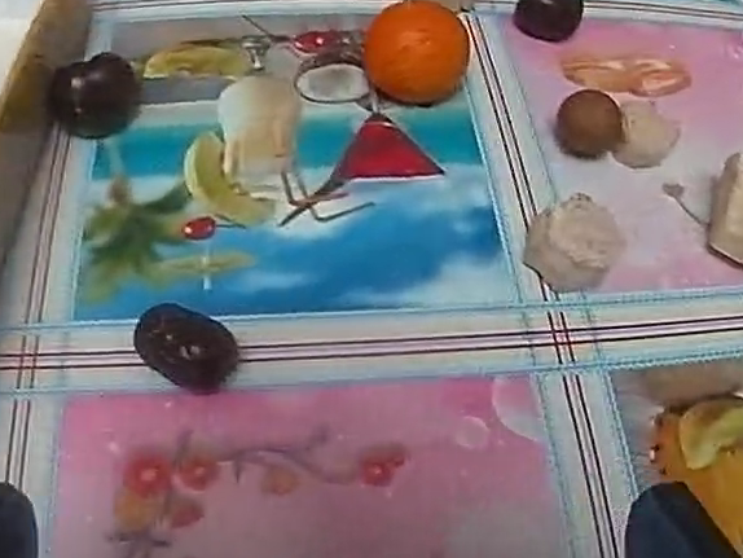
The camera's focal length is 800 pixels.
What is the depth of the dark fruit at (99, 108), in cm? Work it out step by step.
Real size ≈ 2.5 cm
Opposite edges: (83, 61), (109, 135)
Size in pixels = √((109 - 83)² + (135 - 61)²) = 78 px
Distance from the camera = focal length × real size / size in pixels = 800 × 2.5 / 78 = 25.6 cm
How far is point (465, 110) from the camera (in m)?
0.259
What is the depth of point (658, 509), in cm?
9.6
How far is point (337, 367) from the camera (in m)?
0.204
